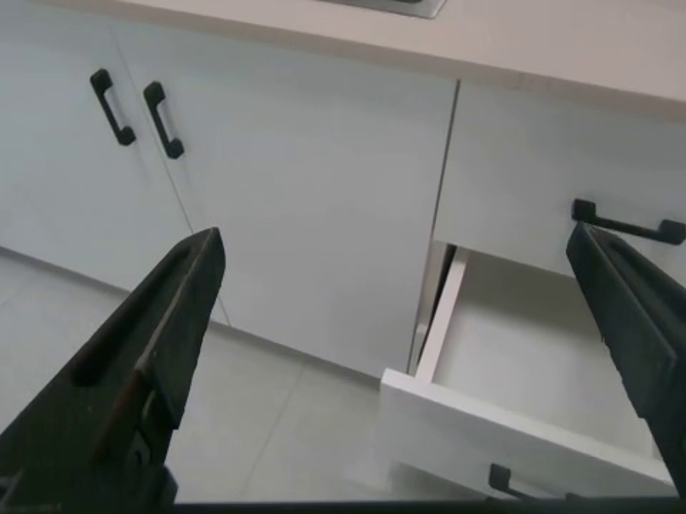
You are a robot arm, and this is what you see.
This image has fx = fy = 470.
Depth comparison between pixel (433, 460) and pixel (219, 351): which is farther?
pixel (219, 351)
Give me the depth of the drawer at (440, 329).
about 0.434 metres
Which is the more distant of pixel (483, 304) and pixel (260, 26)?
pixel (483, 304)
